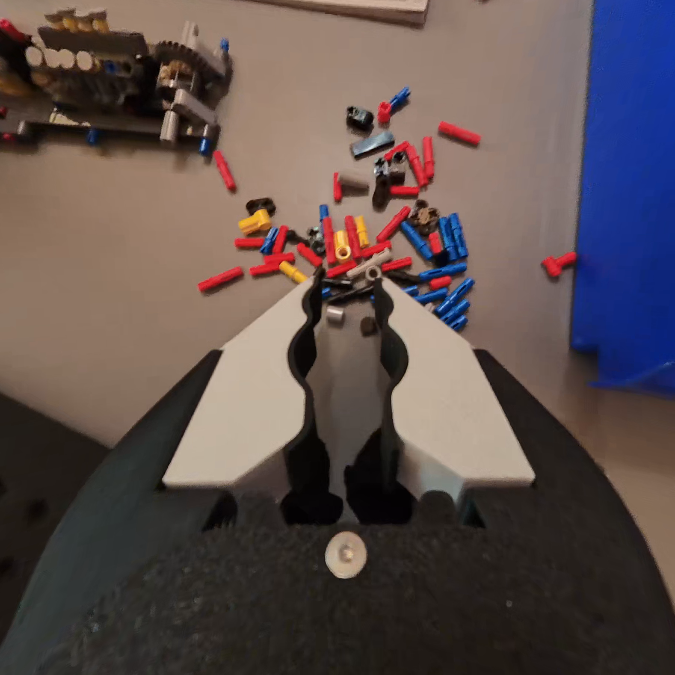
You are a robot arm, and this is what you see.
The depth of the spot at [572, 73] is 18 centimetres.
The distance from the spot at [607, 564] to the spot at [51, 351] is 23 centimetres.
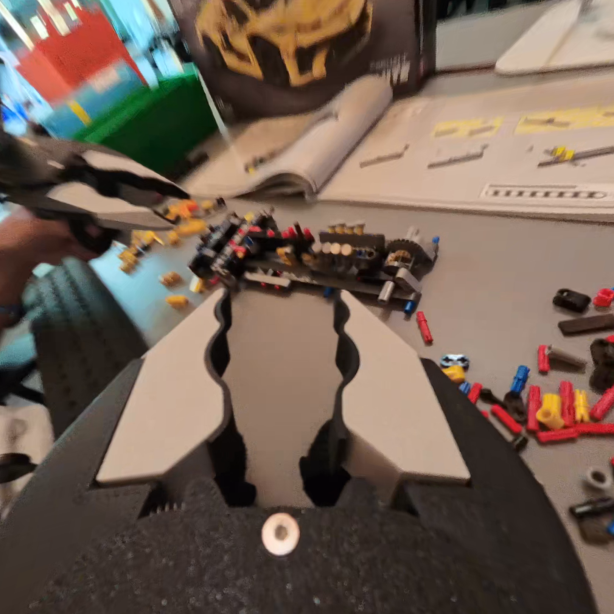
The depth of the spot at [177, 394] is 8 centimetres.
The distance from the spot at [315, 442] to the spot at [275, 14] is 54 centimetres.
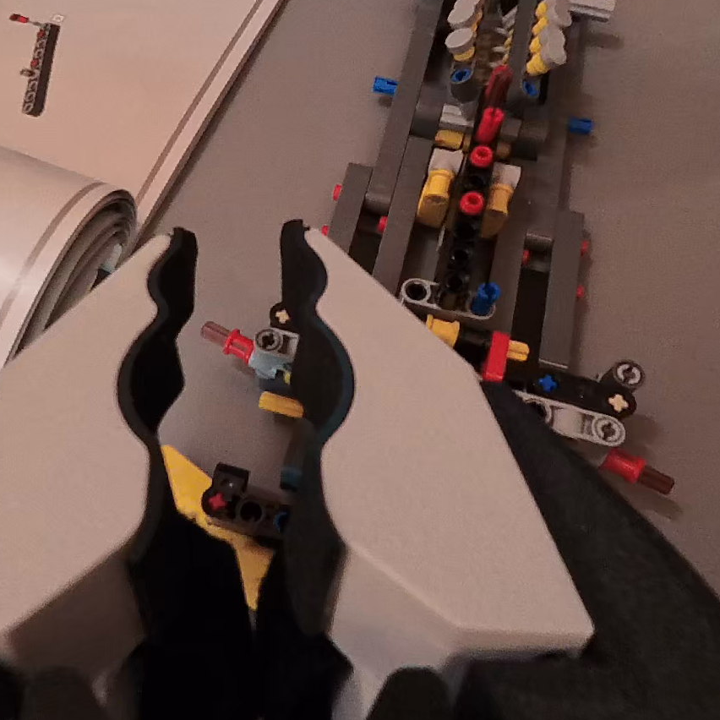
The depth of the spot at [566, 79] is 24 centimetres.
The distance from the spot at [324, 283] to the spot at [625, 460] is 9 centimetres.
